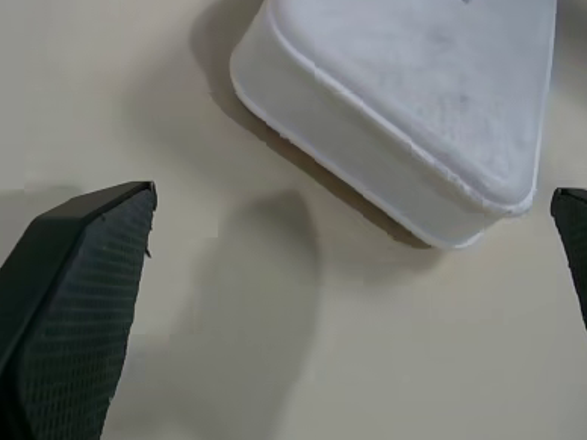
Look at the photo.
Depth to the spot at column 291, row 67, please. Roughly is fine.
about 0.13m
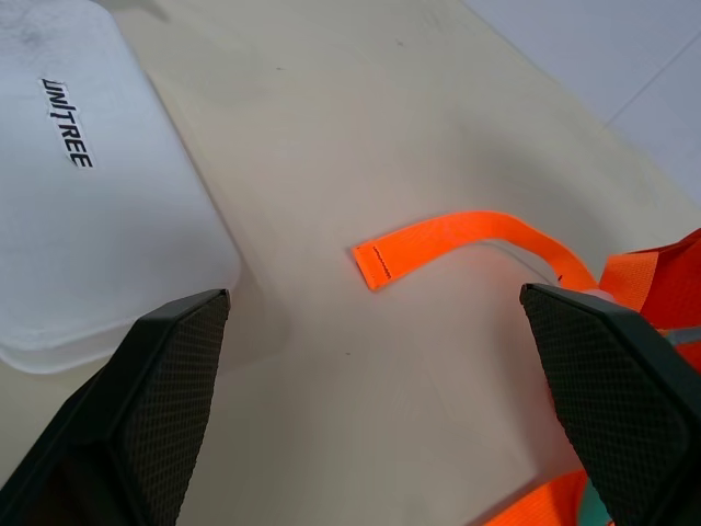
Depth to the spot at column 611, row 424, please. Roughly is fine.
about 0.07m
